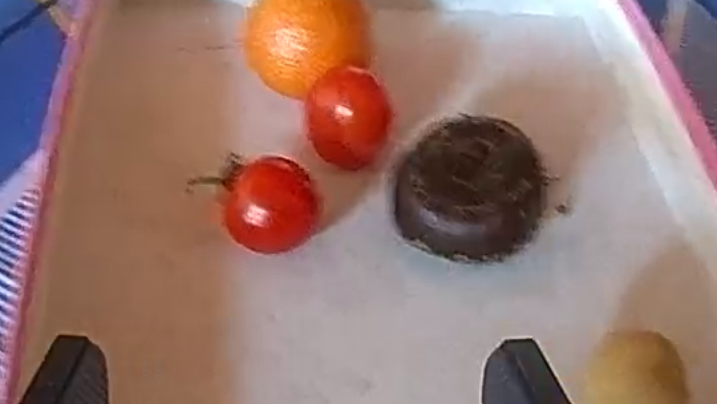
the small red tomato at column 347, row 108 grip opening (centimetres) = 2.5
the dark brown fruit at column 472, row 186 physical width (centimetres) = 4.0
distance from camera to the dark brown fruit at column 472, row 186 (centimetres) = 21.0
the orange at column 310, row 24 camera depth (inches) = 9.7
